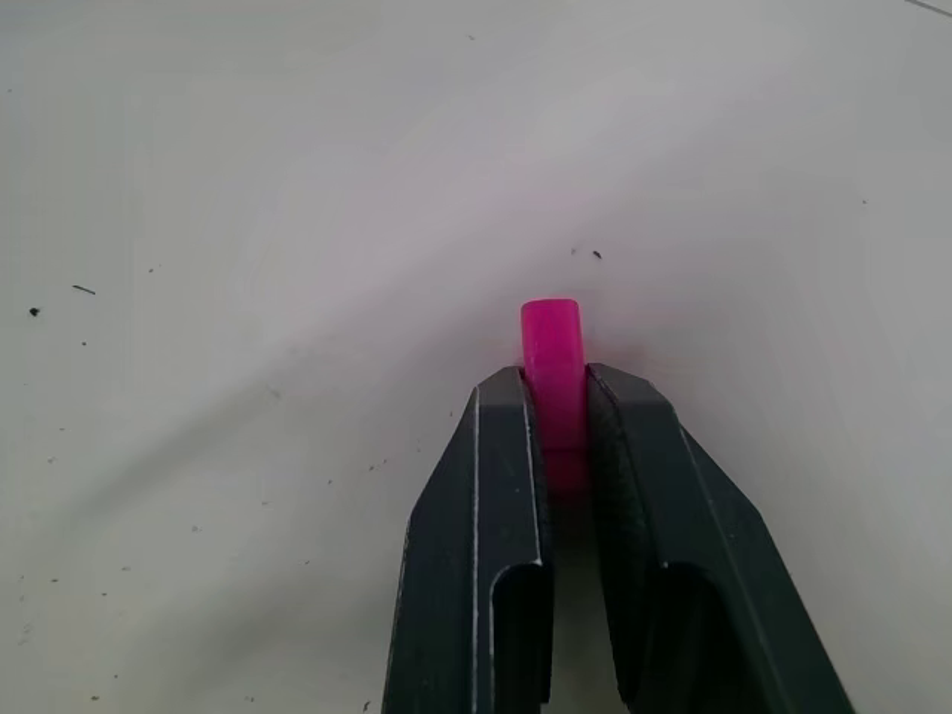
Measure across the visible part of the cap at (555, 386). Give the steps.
Actual span: about 3.0 cm
Edges: (549, 300), (564, 494)
Span in pixels = sqrt((564 - 549)^2 + (494 - 300)^2) = 195 px
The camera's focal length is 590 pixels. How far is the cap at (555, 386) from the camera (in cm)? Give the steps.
Depth = focal length * actual span / span in pixels = 590 * 3.0 / 195 = 9.1 cm
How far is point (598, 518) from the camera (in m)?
0.08
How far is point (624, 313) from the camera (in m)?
0.11
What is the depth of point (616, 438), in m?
0.07
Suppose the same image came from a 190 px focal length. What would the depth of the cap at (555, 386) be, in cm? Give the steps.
Depth = focal length * actual span / span in pixels = 190 * 3.0 / 195 = 2.9 cm
